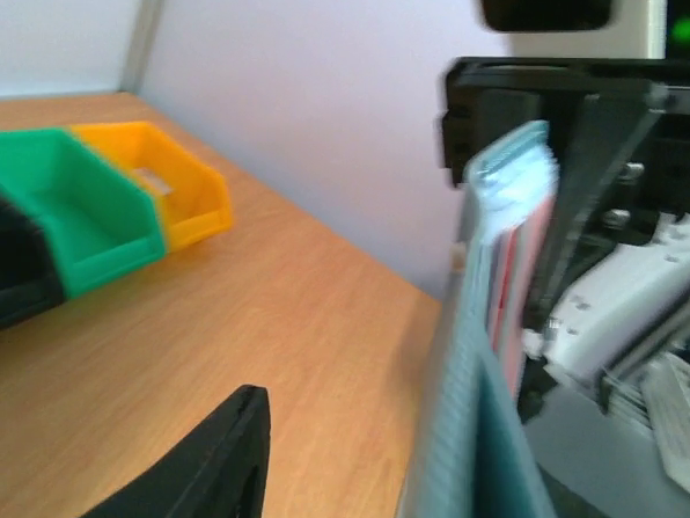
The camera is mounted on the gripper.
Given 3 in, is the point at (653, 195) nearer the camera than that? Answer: No
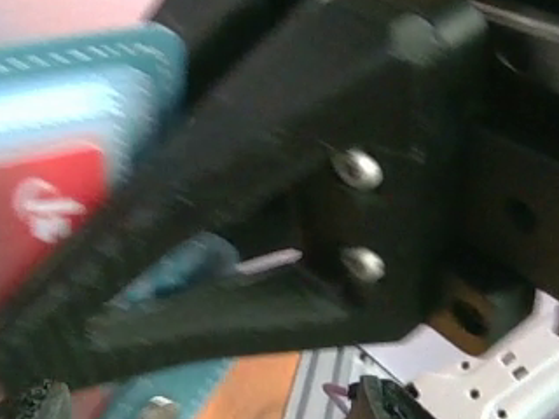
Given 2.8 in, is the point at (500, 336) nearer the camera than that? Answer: No
